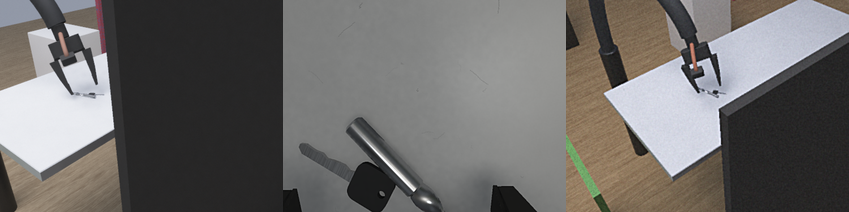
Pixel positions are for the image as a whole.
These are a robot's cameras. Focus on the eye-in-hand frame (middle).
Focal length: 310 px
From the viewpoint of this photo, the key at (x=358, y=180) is 15.7 cm away.
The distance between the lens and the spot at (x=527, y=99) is 13.7 cm.
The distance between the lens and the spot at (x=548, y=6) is 13.0 cm.
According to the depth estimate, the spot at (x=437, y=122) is 14.7 cm from the camera.
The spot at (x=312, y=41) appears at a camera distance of 15.5 cm.
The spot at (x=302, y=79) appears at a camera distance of 16.0 cm.
